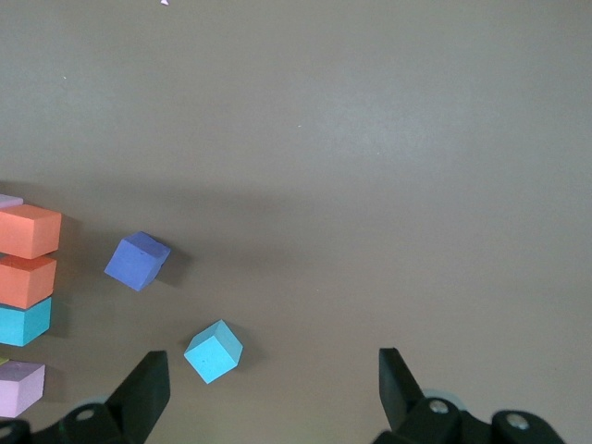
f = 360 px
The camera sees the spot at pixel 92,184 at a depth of 55.8 cm.
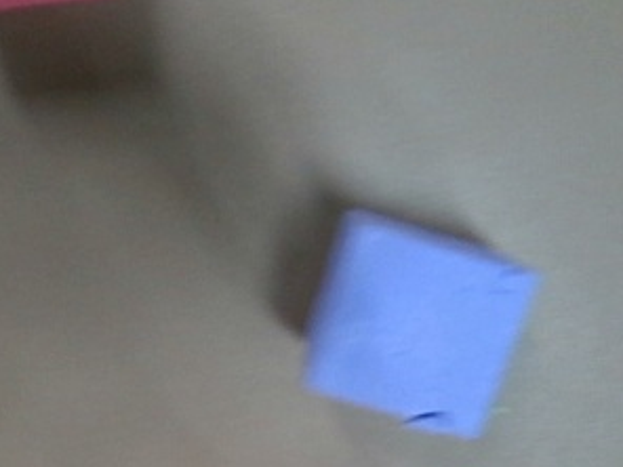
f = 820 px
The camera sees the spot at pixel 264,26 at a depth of 31.6 cm.
